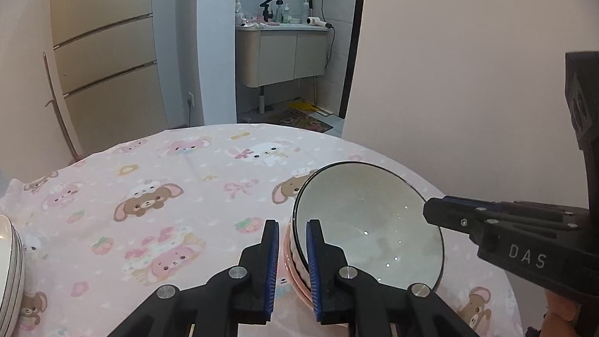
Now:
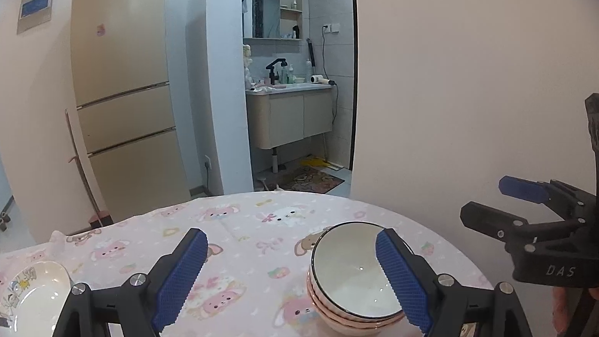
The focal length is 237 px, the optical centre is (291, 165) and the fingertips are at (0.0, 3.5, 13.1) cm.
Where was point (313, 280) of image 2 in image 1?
[292, 240]
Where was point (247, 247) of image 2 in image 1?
[213, 190]
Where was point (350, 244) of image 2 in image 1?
[347, 191]
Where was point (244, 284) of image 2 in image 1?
[204, 238]
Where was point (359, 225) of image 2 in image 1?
[359, 167]
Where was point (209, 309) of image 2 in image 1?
[158, 271]
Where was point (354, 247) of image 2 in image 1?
[354, 197]
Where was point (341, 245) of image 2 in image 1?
[335, 193]
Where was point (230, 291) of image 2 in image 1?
[185, 247]
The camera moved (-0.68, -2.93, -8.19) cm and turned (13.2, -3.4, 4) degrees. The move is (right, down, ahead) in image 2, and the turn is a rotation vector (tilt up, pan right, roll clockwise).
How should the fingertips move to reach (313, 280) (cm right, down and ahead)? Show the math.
Match in image 1: (292, 240)
Lens distortion: too large to triangulate
Estimated depth: about 20.2 cm
Right of the camera: about 2.0 cm
Down from the camera: about 10.7 cm
Offset = (right, down, depth) - fingertips = (2.0, 10.7, 20.2) - (0.0, 3.5, 13.1) = (2.0, 7.2, 7.1) cm
Between the fingers? no
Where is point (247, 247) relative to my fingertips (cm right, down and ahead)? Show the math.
Match in image 1: (213, 190)
Lens distortion: small
With the camera's turn undone = (213, 190) rotated by (-13.2, 3.4, -4) degrees = (228, 252)
Parallax in x = 228 - 247 = -19 px
Pixels from centre = 228 - 291 = -63 px
Depth = (focal length * move right - pixels from centre * move ahead) / parallax = (237 * (-0.68) - (-63) * (-8.19)) / (-19) = (-161.16 - 515.97) / (-19) = -677.13 / (-19) = 35.6 cm
Right of the camera: about -7.0 cm
Down from the camera: about 13.1 cm
Offset = (right, down, depth) - fingertips = (-7.0, 13.1, 35.6) - (0.0, 3.5, 13.1) = (-7.0, 9.6, 22.5) cm
Between the fingers? no
